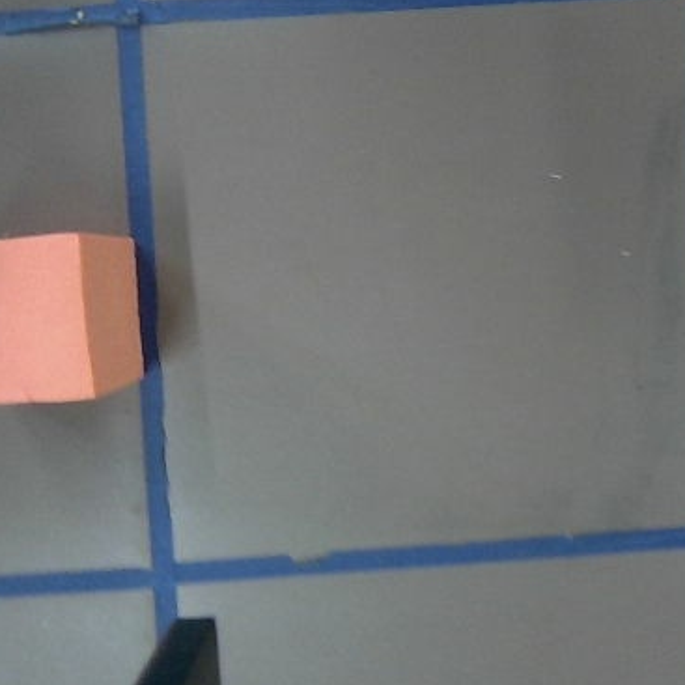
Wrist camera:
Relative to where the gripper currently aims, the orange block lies 15 centimeters left and 4 centimeters up.
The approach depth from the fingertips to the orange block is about 15 centimeters.
